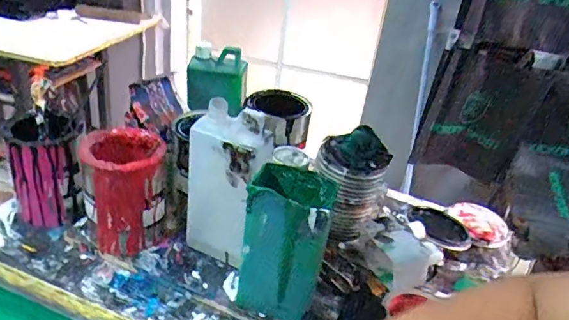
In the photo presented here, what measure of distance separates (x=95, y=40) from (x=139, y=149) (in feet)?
4.85

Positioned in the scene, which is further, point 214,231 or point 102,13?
point 102,13

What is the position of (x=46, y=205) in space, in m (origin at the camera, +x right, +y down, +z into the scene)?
(-0.352, 0.067, 0.684)

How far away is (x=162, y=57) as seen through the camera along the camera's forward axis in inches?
83.00

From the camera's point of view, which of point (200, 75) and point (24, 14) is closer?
point (200, 75)

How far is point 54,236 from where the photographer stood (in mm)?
675

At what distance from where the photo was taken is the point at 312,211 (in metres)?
0.49

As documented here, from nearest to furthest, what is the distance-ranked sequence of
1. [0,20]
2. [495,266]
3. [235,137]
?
[235,137] < [495,266] < [0,20]

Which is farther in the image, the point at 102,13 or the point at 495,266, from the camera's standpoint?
the point at 102,13

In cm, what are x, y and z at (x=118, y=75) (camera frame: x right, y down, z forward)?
(-70.6, -35.8, 199.7)

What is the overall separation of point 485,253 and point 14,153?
73.1cm

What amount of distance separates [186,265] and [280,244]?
0.18m

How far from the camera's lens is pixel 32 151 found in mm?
647

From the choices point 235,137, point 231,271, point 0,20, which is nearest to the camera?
point 235,137

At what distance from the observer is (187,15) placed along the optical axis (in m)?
2.15

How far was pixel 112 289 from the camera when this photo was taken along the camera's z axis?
60.9 cm

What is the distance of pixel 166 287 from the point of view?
24.25 inches

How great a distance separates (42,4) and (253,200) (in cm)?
172.1

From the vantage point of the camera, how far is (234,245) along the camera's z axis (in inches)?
24.91

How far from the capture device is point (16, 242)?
2.158ft

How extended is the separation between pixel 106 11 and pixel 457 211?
5.382ft

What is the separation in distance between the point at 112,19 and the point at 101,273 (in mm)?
1551

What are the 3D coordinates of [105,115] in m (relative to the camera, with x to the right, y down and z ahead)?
(-0.758, -0.186, 1.985)
